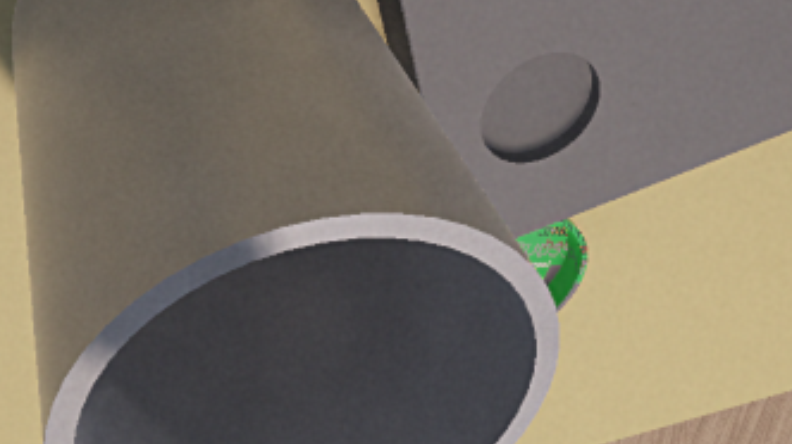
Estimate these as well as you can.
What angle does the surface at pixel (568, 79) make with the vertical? 90°
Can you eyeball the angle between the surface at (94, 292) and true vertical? 0°
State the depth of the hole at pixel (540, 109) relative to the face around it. 5 millimetres
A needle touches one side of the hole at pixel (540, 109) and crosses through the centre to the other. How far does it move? 36 millimetres
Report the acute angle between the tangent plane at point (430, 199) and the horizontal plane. 90°
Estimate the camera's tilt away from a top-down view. 45°
